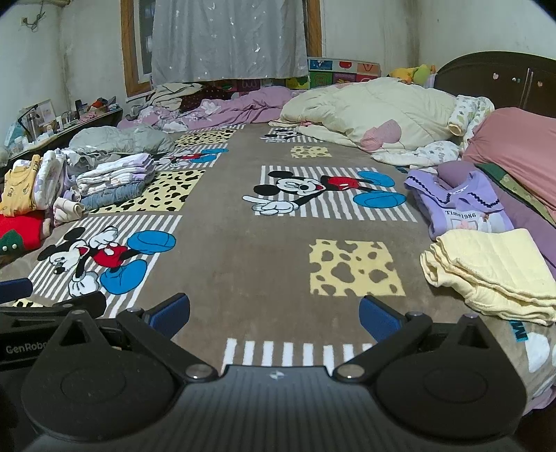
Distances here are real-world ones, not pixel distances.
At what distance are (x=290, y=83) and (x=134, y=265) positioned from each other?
5.606 ft

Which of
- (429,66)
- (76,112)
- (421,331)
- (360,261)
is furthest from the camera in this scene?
(76,112)

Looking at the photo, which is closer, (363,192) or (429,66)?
(363,192)

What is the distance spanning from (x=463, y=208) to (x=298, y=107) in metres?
0.974

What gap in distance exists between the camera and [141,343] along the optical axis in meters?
0.065

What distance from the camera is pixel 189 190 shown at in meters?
0.663

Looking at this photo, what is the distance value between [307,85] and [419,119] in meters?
1.089

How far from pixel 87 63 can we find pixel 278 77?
1768 millimetres

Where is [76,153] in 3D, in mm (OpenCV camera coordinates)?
(-637, -261, 618)

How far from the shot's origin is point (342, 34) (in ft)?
4.611

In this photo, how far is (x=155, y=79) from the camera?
1.570 m

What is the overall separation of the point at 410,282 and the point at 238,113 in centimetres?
135.1

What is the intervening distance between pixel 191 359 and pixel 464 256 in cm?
40.7

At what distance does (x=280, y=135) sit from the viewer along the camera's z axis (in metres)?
1.122

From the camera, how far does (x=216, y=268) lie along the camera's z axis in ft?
1.352

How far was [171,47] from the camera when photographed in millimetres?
1419

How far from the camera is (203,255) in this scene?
17.31 inches

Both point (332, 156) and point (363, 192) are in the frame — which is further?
point (332, 156)

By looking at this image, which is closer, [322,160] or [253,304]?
[253,304]

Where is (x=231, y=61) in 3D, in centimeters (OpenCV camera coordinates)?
(-30.6, -122.2, 151.2)

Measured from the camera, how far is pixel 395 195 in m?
0.590

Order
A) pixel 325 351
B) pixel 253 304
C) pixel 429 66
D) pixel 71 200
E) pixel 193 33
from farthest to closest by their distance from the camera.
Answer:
pixel 193 33 → pixel 429 66 → pixel 71 200 → pixel 253 304 → pixel 325 351

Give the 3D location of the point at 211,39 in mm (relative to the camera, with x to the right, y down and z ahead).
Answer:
(-451, -1378, 1400)
